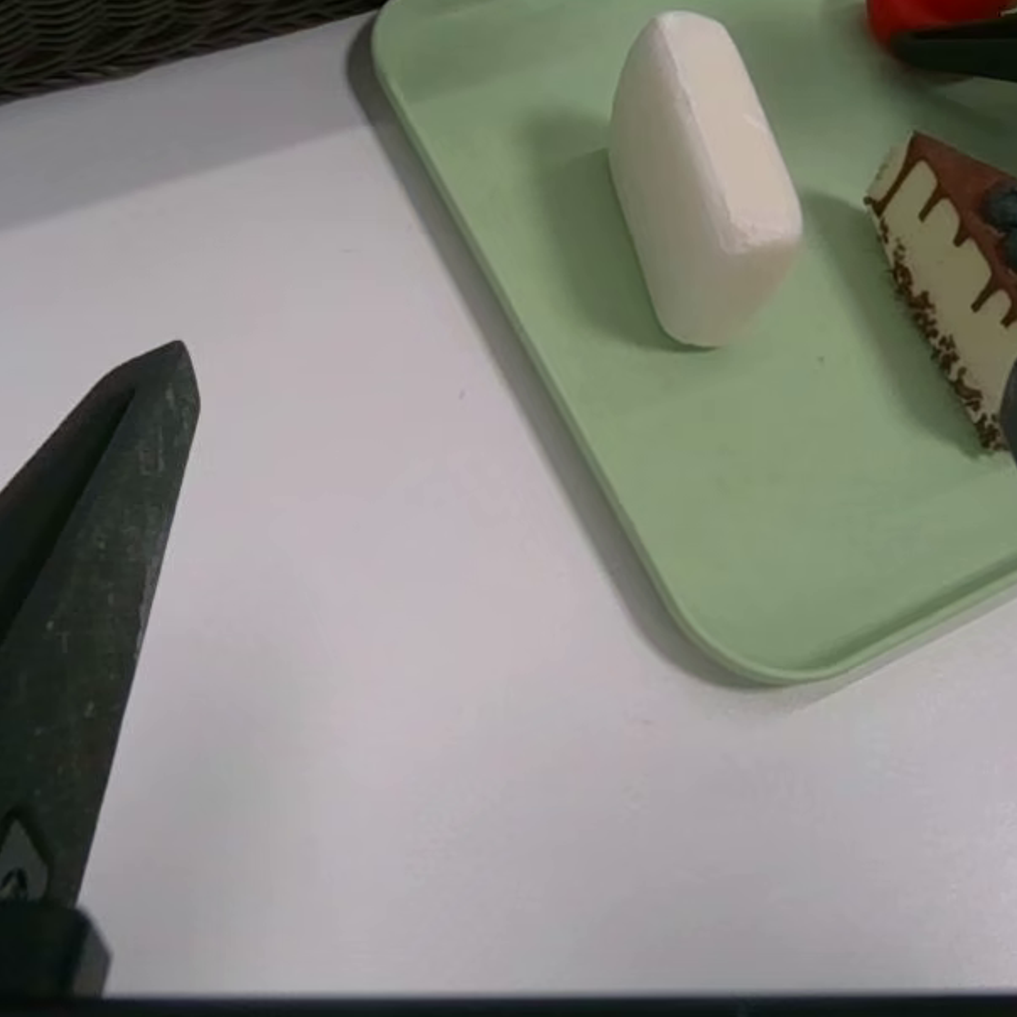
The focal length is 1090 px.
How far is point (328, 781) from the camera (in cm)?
26.6
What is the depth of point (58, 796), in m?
0.083
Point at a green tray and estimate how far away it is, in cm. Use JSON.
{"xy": [830, 525], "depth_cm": 31.3}
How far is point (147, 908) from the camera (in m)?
0.248
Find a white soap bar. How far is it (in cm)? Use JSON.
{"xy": [695, 159], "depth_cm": 29.7}
